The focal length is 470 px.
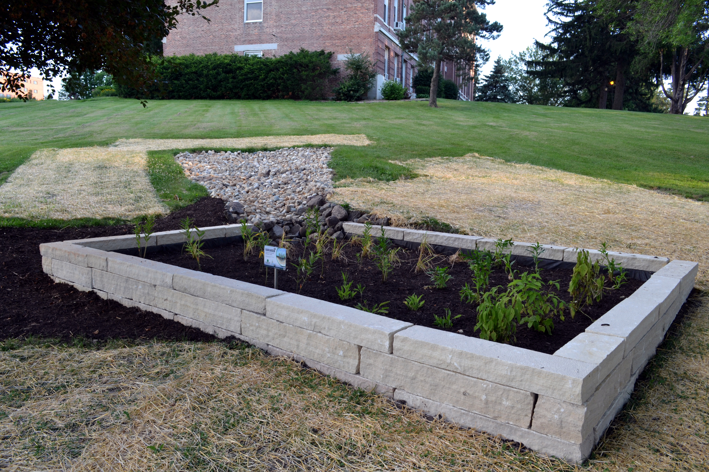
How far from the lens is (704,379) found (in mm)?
2740

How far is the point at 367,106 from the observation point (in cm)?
1962

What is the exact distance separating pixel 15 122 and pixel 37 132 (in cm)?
339

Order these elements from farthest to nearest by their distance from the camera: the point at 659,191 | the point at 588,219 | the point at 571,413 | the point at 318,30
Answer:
1. the point at 318,30
2. the point at 659,191
3. the point at 588,219
4. the point at 571,413

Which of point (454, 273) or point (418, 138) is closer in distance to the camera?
point (454, 273)

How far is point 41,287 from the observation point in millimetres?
4328

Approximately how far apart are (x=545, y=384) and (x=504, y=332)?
0.65m

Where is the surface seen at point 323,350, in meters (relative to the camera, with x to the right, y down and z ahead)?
(-0.19, 0.68, 2.79)

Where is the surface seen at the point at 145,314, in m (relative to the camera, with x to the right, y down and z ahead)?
(-1.63, 0.62, 3.69)

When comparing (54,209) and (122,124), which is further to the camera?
(122,124)

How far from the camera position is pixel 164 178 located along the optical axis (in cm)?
821

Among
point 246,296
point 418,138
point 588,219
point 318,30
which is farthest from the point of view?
point 318,30

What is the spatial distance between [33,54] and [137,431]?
3926 mm

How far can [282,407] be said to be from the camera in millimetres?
2428

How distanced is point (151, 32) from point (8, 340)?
9.61ft

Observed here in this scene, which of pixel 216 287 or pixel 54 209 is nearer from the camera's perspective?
pixel 216 287

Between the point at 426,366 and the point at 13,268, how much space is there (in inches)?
174

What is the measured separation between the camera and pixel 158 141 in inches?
450

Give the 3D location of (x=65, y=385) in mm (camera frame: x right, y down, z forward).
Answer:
(-1638, 846, 2676)

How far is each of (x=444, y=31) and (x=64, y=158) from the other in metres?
14.6

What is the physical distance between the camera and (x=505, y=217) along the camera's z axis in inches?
242

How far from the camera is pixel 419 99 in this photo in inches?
898

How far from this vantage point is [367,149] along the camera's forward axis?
33.7 feet
